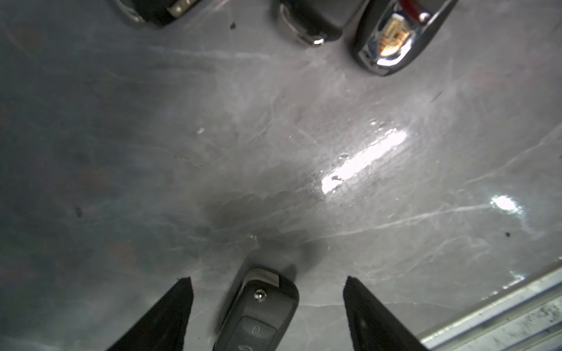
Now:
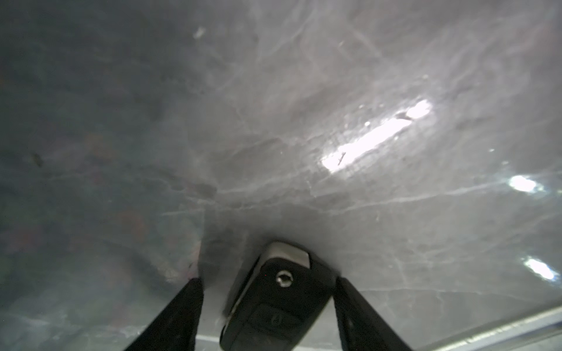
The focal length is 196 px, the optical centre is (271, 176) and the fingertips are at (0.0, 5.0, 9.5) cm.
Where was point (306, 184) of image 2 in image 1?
[275, 224]
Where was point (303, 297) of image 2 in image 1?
[276, 310]
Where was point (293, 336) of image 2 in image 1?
[269, 343]
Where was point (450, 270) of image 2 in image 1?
[388, 285]
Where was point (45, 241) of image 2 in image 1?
[74, 274]
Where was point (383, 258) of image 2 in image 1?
[338, 277]
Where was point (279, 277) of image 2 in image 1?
[256, 295]
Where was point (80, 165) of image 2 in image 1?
[110, 215]
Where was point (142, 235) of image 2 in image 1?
[152, 267]
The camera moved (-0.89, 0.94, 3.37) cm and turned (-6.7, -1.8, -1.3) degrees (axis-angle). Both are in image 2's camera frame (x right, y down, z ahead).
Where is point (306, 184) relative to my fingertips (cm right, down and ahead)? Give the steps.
Match in image 1: (275, 224)
Lens distortion: small
With the camera's turn undone = (275, 224) rotated by (6.7, 1.8, 1.3) degrees = (280, 200)
Disparity in x = 280 - 306 = -26 px
Pixels from centre = 280 - 271 = 9 px
Depth = (focal length * move right - pixels from centre * move ahead) / disparity = (196 * (-0.89) - 9 * 3.37) / (-26) = (-174.44 - 30.33) / (-26) = -204.77 / (-26) = 7.9 cm
Right of the camera = (x - centre x) * depth / focal length = (306 - 271) * 7.9 / 196 = 1.4 cm
Down from the camera = (y - centre y) * depth / focal length = (184 - 176) * 7.9 / 196 = 0.3 cm
Offset = (right, down, depth) - fingertips = (1.4, 0.3, 7.9) - (0.0, 5.0, 9.5) = (1.4, -4.7, -1.6) cm
Between the fingers? no
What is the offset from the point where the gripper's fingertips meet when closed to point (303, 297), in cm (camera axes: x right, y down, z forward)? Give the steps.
Match in image 1: (276, 310)
Lens distortion: small
With the camera's turn undone = (276, 310) rotated by (6.7, 1.8, 1.3) degrees = (279, 279)
Disparity in x = 279 - 303 = -24 px
Pixels from centre = 279 - 271 = 8 px
Depth = (focal length * move right - pixels from centre * move ahead) / disparity = (196 * (-0.89) - 8 * 3.37) / (-24) = (-174.44 - 26.96) / (-24) = -201.4 / (-24) = 8.4 cm
Right of the camera: about 1.4 cm
Down from the camera: about 4.8 cm
Offset = (right, down, depth) - fingertips = (1.4, 4.8, 8.4) - (0.0, 5.0, 9.5) = (1.4, -0.2, -1.1) cm
Between the fingers? yes
